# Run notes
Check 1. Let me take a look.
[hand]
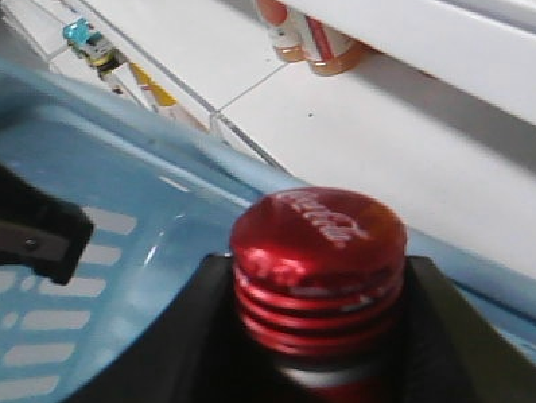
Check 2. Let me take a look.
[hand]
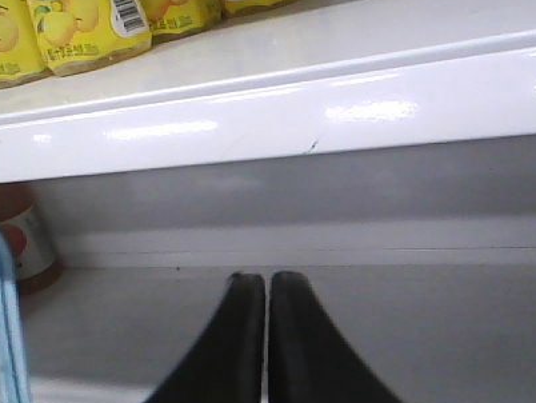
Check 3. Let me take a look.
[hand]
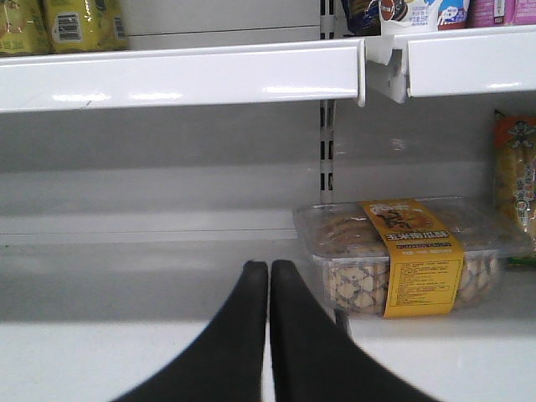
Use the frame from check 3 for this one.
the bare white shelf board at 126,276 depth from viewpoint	59cm.
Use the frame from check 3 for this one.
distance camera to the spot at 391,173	61cm.
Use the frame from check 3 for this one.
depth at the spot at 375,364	7cm.
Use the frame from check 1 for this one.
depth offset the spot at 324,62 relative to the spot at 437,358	60cm.
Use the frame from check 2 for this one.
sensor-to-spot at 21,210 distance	84cm.
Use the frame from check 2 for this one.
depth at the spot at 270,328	10cm.
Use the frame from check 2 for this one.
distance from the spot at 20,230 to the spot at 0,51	46cm.
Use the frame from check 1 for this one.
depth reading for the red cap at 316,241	10cm.
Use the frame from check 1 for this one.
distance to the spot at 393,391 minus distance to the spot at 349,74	-59cm.
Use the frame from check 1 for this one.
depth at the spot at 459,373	8cm.
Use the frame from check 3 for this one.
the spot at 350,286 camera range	45cm.
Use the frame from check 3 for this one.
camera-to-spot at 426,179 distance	61cm.
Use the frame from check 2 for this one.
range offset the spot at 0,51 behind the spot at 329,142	17cm.
